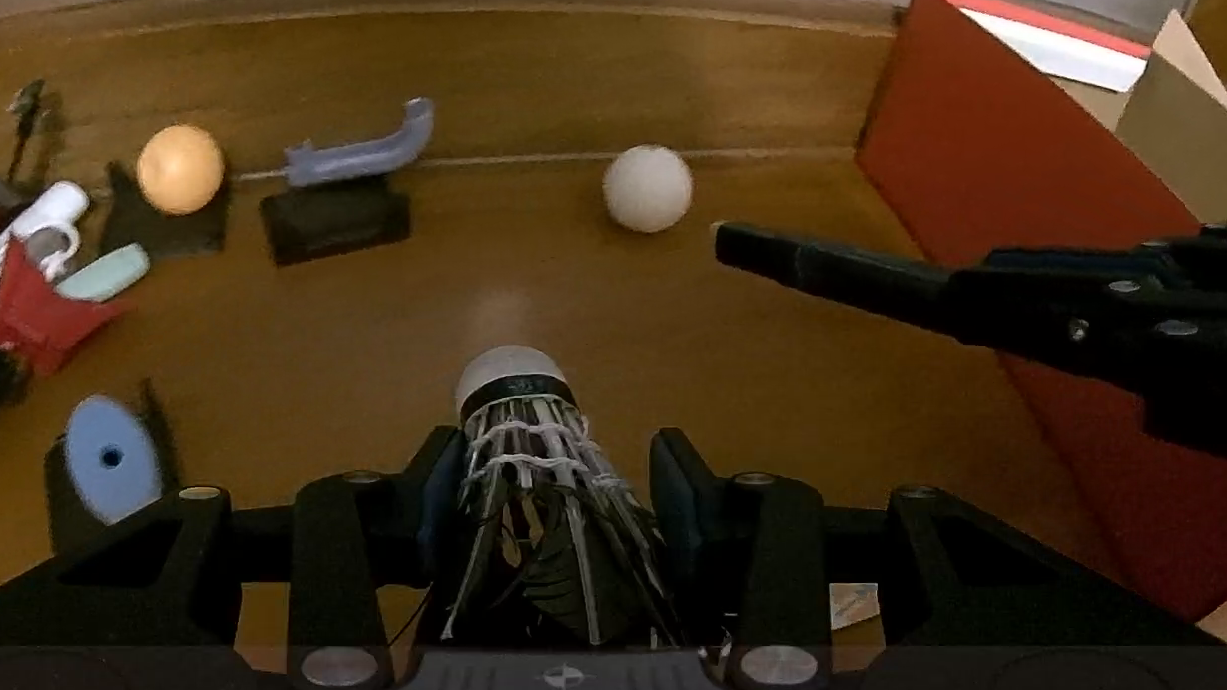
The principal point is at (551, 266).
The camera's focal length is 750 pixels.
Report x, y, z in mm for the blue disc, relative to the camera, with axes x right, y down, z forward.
(-151, 64, 210)
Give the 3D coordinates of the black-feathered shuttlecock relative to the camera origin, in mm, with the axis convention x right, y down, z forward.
(-10, 24, 156)
